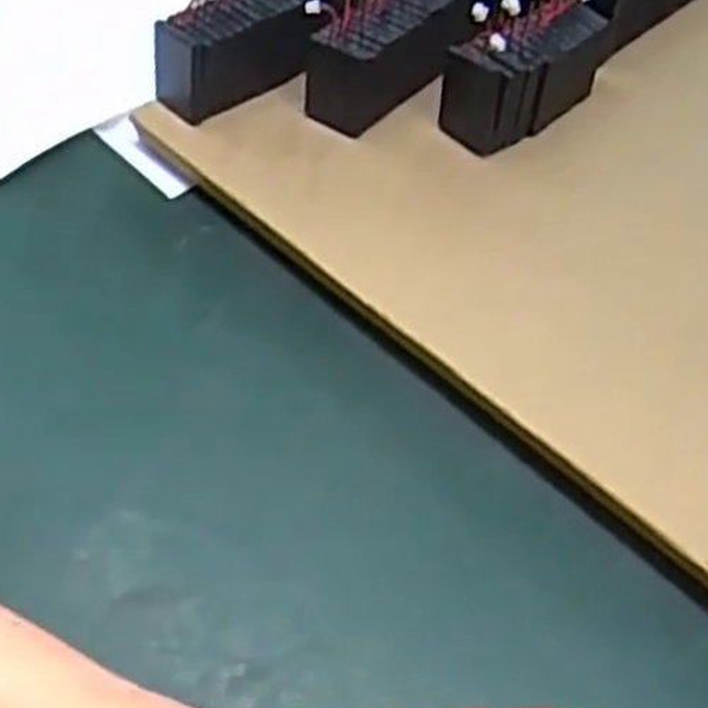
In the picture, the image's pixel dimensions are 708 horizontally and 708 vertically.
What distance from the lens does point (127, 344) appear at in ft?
1.164

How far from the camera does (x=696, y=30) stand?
433mm

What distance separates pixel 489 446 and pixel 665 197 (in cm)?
16.6

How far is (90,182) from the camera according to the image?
1.325 ft

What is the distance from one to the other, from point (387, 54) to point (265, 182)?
0.065 meters

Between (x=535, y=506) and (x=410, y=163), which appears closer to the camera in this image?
(x=535, y=506)

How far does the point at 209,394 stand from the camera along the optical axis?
13.73 inches

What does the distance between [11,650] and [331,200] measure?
0.765 feet

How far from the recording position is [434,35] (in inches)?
15.47

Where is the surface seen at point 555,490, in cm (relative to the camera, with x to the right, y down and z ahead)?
(5.8, 3.9, 31.6)

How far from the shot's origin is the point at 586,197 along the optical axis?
1.400 ft

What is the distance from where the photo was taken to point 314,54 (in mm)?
402

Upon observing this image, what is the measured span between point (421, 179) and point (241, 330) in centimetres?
9.5

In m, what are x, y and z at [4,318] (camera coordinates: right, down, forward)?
(-0.113, -0.011, 0.353)

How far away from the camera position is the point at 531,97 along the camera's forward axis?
387mm

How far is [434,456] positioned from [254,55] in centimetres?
16.8

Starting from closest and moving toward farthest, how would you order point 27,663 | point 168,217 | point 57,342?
point 27,663
point 57,342
point 168,217

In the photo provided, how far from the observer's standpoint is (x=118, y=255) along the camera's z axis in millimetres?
377

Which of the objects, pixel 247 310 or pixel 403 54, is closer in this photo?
pixel 247 310

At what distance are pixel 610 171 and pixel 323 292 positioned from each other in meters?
0.134

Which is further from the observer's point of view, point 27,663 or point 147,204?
point 147,204

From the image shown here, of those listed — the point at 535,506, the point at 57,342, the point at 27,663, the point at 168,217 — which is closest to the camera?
the point at 27,663

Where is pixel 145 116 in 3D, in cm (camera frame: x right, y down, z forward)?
(-7.8, -8.9, 40.5)
